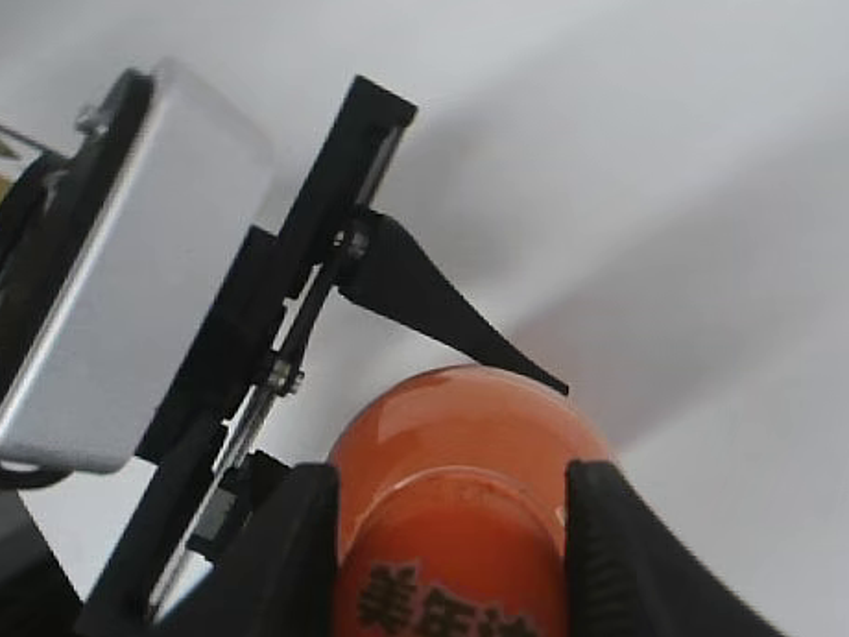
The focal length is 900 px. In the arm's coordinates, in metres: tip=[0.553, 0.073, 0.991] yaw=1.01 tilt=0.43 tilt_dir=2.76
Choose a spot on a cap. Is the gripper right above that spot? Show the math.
Cap: pixel (454, 630)
Going straight down, the gripper lands at: (455, 534)
Gap right in the picture ≈ 0.001 m
Gap up in the picture ≈ -0.009 m
Picture right, in the arm's axes = (cos(yaw), sin(yaw)) = (cos(1.01), sin(1.01)) = (0.532, 0.847)
Picture up, in the arm's axes = (-sin(yaw), cos(yaw)) = (-0.847, 0.532)
Move = gap right · picture right + gap up · picture up = 0.001 · (0.532, 0.847) + (-0.009) · (-0.847, 0.532) = (0.008, -0.004) m
Target = tip + move = (0.553, 0.073) + (0.008, -0.004) = (0.561, 0.069) m
Length of the move = √(0.008² + (-0.004)²) = 0.009 m
Lined up (within 0.02 m)? 0.009 < 0.02, so yes
